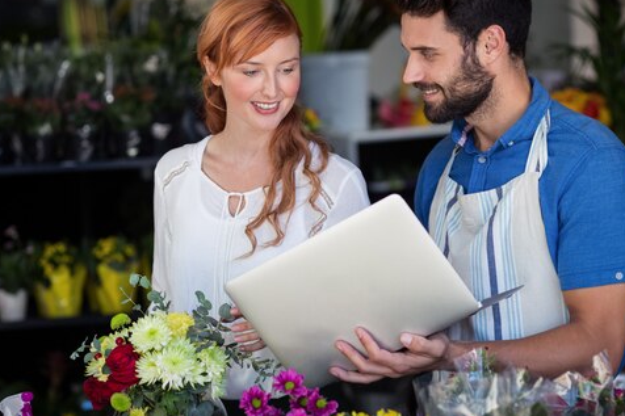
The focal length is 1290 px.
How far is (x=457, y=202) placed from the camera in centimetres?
252

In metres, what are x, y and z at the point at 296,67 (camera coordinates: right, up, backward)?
(-0.03, 0.28, -2.60)

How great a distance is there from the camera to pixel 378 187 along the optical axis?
5.71m

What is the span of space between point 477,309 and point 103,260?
2.65m

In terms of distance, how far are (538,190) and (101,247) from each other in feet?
8.31

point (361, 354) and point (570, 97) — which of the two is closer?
point (361, 354)

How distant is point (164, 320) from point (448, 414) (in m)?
0.58

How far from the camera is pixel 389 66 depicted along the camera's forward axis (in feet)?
32.9

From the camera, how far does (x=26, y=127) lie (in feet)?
14.6

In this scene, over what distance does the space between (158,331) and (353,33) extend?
12.3 feet

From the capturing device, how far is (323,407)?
1.86 meters

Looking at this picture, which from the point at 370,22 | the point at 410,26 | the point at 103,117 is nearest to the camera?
the point at 410,26

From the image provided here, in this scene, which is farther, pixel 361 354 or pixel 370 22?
pixel 370 22

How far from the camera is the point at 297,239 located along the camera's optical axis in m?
2.61

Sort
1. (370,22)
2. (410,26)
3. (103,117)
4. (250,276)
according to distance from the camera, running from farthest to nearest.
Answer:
(370,22) → (103,117) → (410,26) → (250,276)

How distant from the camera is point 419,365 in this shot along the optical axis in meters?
2.21

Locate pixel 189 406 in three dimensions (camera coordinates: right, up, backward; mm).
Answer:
(-194, -314, -2043)

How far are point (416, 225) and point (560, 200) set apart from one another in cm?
45

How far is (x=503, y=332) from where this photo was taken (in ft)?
7.88

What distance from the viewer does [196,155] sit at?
9.06 ft

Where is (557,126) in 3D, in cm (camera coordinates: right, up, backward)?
(45, 15, -239)

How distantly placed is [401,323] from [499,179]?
434 mm

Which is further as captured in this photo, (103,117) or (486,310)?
(103,117)
